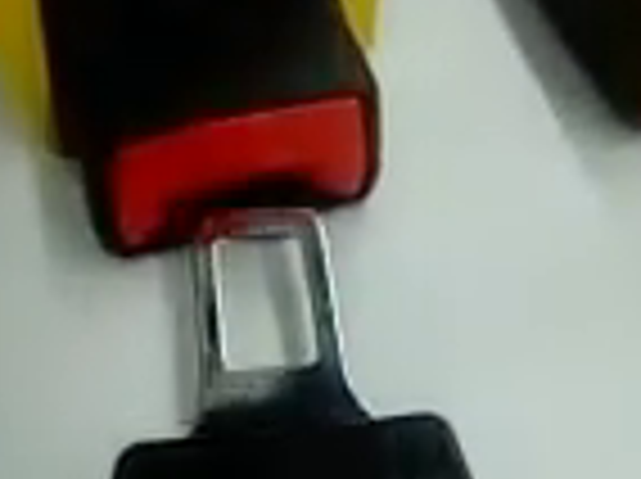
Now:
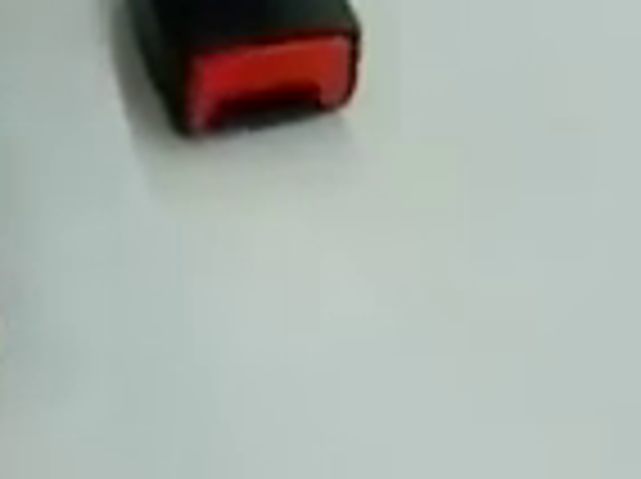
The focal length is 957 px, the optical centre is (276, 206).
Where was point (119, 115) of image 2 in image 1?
[541, 102]
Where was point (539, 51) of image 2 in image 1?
out of view
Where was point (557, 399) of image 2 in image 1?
out of view
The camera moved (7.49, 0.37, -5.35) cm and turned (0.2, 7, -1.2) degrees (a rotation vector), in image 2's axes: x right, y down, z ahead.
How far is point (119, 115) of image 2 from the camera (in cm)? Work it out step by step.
In image 1: (541, 102)
Lens distortion: too large to triangulate
Estimated depth: about 25.7 cm
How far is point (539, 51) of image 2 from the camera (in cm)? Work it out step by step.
In image 1: out of view, so can't triangulate
Estimated depth: about 29.6 cm
